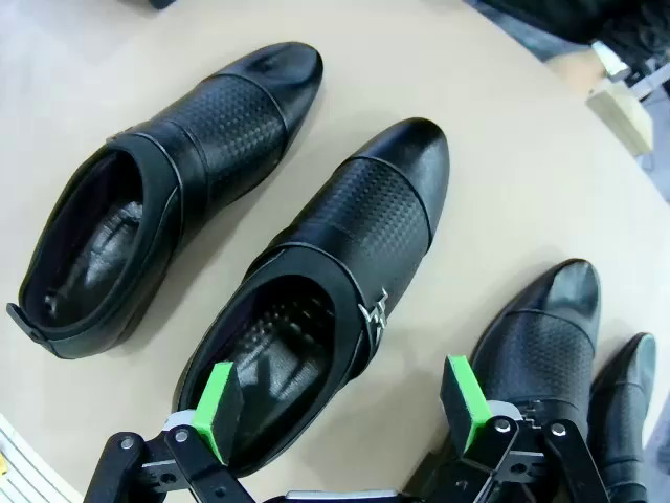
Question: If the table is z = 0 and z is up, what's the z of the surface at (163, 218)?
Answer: It's 8.5 centimeters up.

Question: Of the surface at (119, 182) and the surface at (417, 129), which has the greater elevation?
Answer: The surface at (119, 182) is higher.

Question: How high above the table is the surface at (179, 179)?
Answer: Its height is 8.4 centimeters.

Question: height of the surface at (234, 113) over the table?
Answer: It's 5.5 centimeters up.

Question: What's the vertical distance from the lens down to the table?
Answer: The camera is at 26.1 centimeters.

